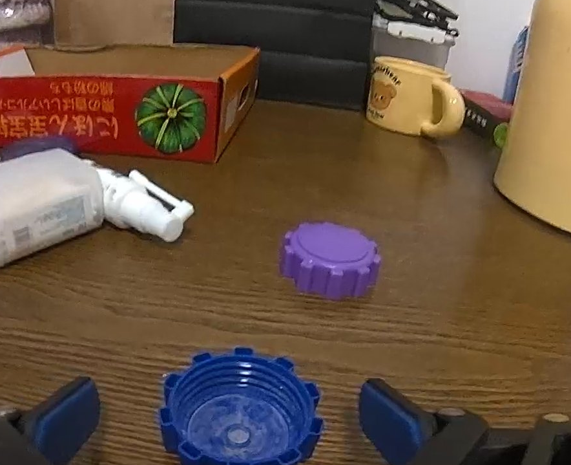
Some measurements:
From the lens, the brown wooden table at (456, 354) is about 21.4 centimeters away.
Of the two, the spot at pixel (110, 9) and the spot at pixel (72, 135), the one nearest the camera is the spot at pixel (72, 135).
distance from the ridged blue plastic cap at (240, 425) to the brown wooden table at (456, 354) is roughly 11.7 centimeters
